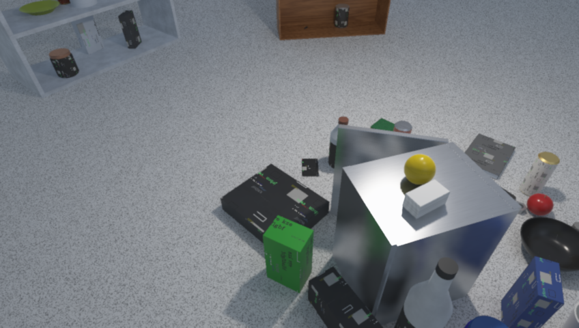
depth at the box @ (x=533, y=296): 67 centimetres.
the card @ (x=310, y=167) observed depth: 117 centimetres.
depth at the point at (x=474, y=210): 64 centimetres.
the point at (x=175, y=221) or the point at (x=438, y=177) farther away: The point at (x=175, y=221).
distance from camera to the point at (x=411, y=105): 144 centimetres.
